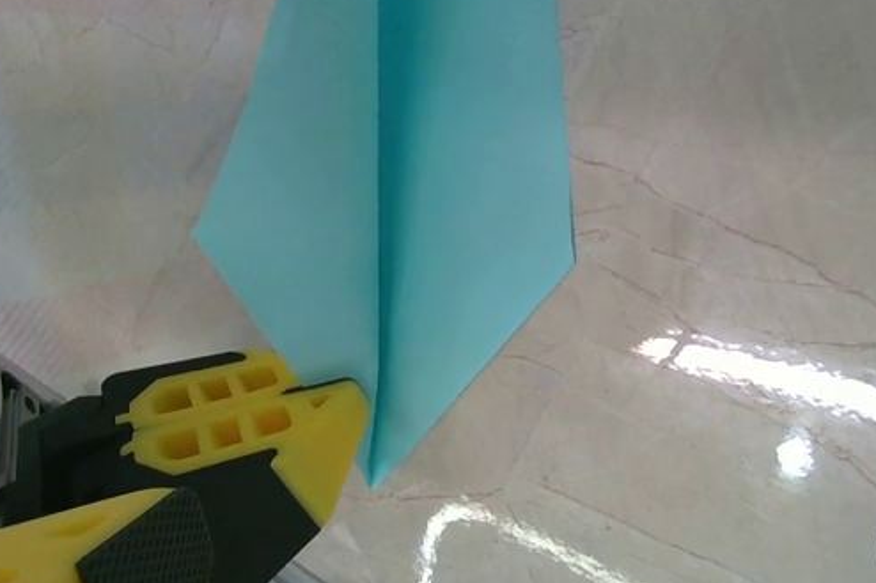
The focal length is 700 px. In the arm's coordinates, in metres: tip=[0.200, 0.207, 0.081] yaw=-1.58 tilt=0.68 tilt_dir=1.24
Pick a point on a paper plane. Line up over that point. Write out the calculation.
Paper plane: at (419, 171)
Where the gripper would land: (753, 350)
Gap right in the image ≈ -0.099 m
Gap up in the image ≈ 0.031 m
Image right, in the arm's axes = (cos(yaw), sin(yaw)) = (cos(-1.58), sin(-1.58)) = (-0.009, -1.000)
Image up, in the arm's axes = (-sin(yaw), cos(yaw)) = (1.000, -0.009)
Move = gap right × image right + gap up × image up = -0.099 × (-0.009, -1.000) + 0.031 × (1.000, -0.009) = (0.032, 0.099) m
Target = tip + move = (0.200, 0.207) + (0.032, 0.099) = (0.232, 0.306) m
Length of the move = √(0.032² + 0.099²) = 0.104 m
Already lined up (within 0.02 m)? 0.104 ≥ 0.02, so no
